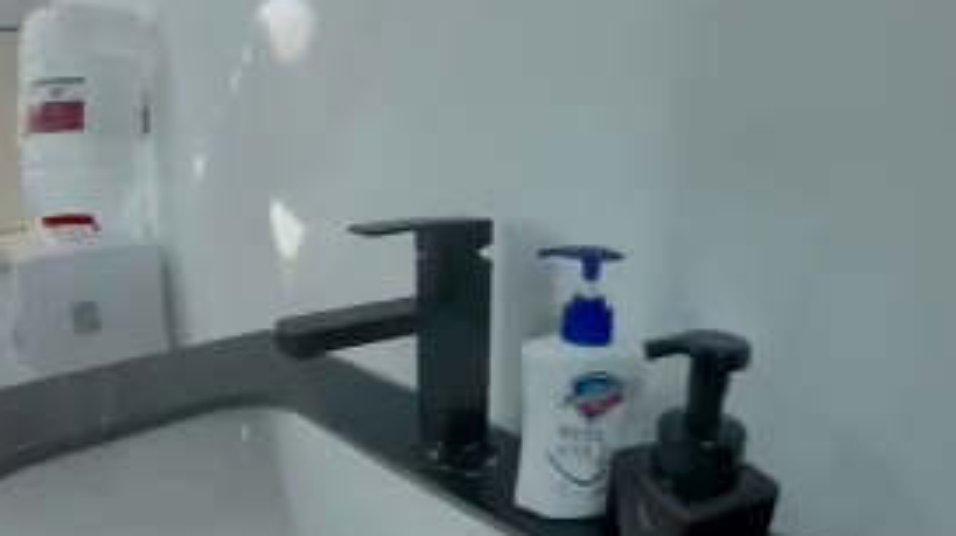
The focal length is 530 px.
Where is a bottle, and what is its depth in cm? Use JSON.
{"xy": [576, 380], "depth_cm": 29.3}
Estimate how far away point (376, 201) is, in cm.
51.2
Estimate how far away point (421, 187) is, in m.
0.47
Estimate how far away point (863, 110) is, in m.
0.24
